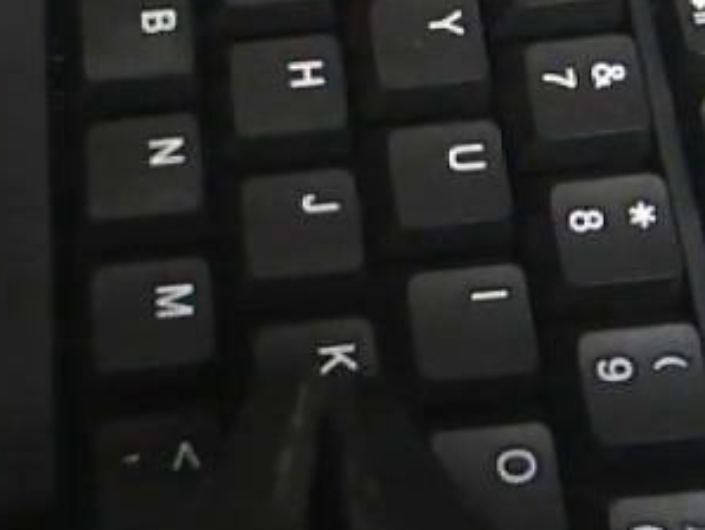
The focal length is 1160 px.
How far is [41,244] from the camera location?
0.140 metres

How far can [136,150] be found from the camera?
144mm

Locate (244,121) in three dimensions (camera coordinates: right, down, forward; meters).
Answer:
(-0.013, -0.018, 0.145)

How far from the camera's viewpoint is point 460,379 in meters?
0.136

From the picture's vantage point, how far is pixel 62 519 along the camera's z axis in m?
0.132

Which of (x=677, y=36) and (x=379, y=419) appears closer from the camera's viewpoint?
(x=379, y=419)

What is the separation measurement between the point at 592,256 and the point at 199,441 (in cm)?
5.1

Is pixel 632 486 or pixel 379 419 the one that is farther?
pixel 632 486

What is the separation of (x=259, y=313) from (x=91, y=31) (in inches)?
1.71

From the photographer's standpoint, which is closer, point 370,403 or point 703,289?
point 370,403

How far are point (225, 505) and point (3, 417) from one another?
0.182 ft

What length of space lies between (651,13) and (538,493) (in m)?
0.064

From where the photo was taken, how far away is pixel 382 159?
0.473ft

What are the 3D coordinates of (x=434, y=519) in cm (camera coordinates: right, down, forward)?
(0.6, 1.9, 8.8)

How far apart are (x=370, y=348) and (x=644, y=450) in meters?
0.033

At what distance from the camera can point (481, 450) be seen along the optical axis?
0.134 meters

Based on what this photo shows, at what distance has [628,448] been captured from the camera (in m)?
0.134

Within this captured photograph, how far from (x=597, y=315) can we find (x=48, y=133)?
71 mm

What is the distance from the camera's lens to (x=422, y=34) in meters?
0.149

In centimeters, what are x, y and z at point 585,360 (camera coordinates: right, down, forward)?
(2.7, 1.1, 13.7)

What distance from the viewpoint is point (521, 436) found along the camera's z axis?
0.442ft
